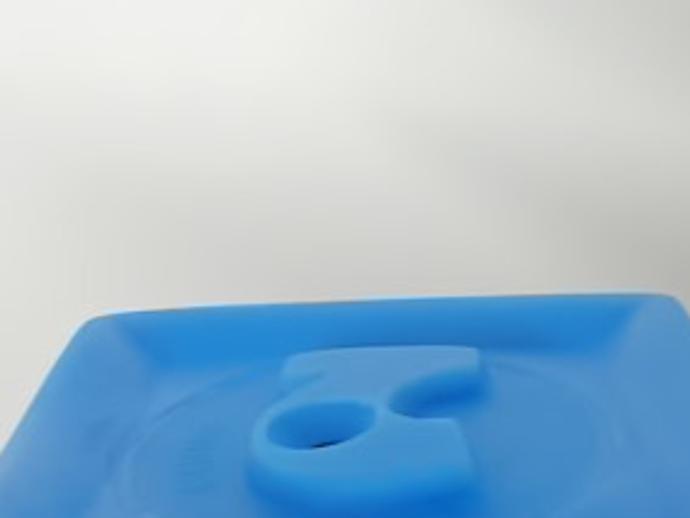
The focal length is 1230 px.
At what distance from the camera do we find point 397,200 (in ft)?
0.79

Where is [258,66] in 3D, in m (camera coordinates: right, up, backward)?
(-0.016, 0.036, -0.236)

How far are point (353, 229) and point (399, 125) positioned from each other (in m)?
0.02

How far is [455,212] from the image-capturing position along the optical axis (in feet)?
0.79

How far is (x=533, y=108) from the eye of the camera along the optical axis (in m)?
0.23

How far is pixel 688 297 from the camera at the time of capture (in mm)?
242

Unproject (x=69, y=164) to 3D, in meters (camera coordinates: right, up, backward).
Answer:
(-0.053, 0.018, -0.242)

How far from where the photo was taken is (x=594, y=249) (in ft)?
0.79

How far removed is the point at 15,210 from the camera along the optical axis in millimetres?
245

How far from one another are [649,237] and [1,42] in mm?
129

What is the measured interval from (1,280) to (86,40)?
5.1cm

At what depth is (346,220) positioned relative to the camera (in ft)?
0.79

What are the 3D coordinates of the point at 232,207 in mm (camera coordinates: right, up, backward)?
(-22, 10, -242)

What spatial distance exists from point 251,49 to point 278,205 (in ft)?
0.10

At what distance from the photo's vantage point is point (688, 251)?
0.786 ft

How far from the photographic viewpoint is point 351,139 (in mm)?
238
